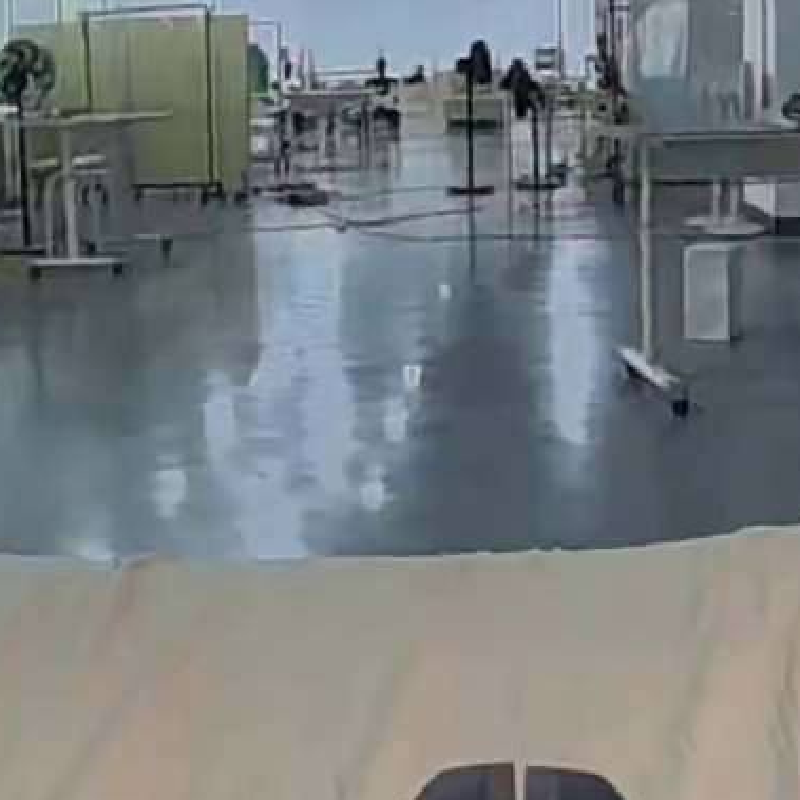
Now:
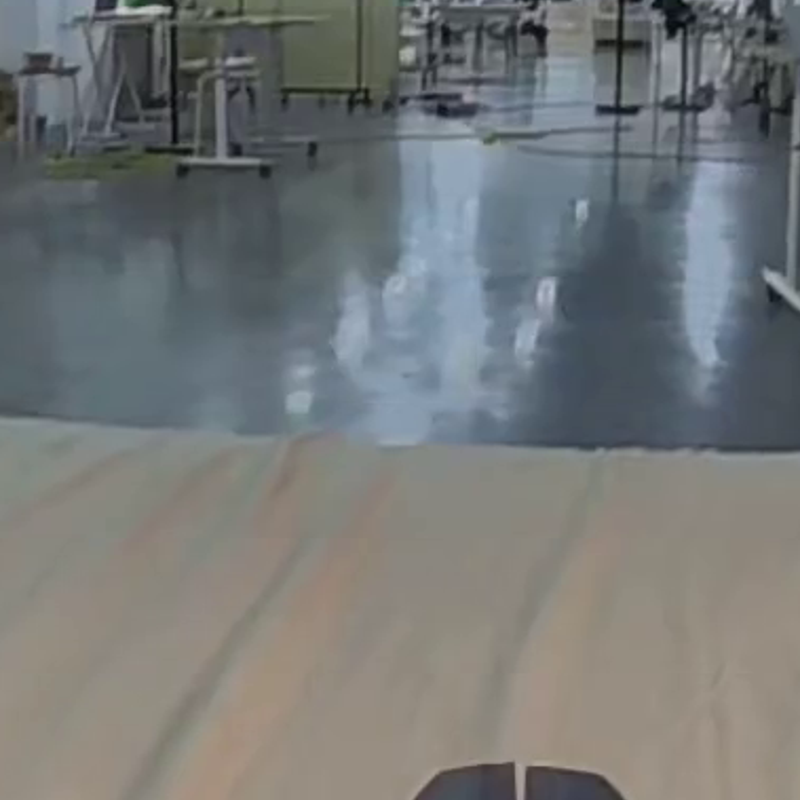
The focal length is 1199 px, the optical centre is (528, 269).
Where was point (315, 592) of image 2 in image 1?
[155, 725]
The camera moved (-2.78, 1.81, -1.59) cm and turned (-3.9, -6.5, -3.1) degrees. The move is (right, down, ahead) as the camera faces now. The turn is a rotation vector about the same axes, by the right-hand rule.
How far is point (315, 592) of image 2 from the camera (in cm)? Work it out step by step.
In image 1: (155, 725)
Lens distortion: too large to triangulate
Estimated depth ~ 74.5 cm
